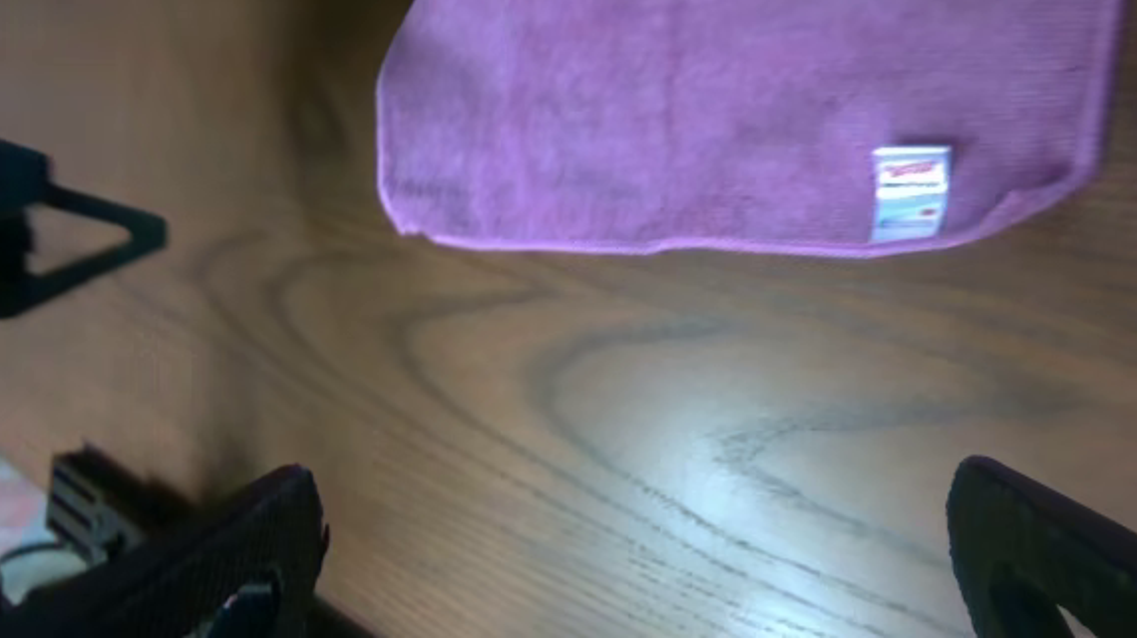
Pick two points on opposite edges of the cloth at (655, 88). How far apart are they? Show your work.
True span ≈ 30.1 cm
Opposite edges: (379, 88), (1110, 88)
Span in the image = 1110 - 379 = 731 px
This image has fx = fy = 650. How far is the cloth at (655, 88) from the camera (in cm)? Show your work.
Depth = focal length * true span / span in the image = 650 * 30.1 / 731 = 26.8 cm
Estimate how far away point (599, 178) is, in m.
0.275
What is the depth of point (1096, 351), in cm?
18.8
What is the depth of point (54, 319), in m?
0.563
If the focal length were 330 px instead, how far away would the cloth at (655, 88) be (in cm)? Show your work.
Depth = focal length * true span / span in the image = 330 * 30.1 / 731 = 13.6 cm
